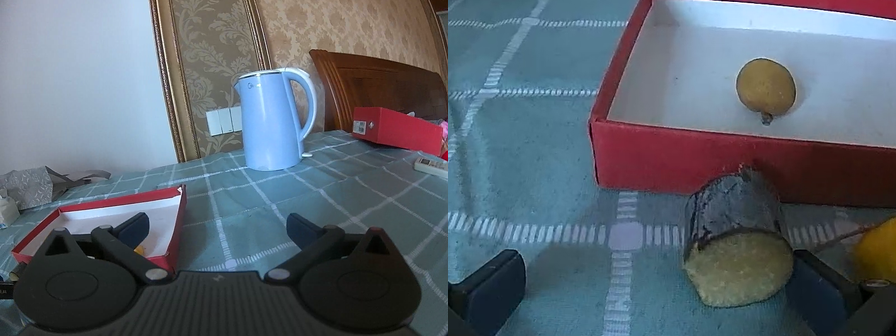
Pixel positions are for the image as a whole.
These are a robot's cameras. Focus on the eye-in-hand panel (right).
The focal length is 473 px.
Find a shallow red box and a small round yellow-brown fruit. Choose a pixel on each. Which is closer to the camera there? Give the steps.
Shallow red box: at (850, 170), depth ≈ 17.2 cm
Small round yellow-brown fruit: at (766, 88), depth ≈ 22.3 cm
Comparison: 17.2 < 22.3
Answer: shallow red box
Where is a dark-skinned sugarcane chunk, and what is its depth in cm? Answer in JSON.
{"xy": [737, 238], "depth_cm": 13.6}
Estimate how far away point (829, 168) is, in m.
0.172
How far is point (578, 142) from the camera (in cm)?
22.7
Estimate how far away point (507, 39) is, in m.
0.325
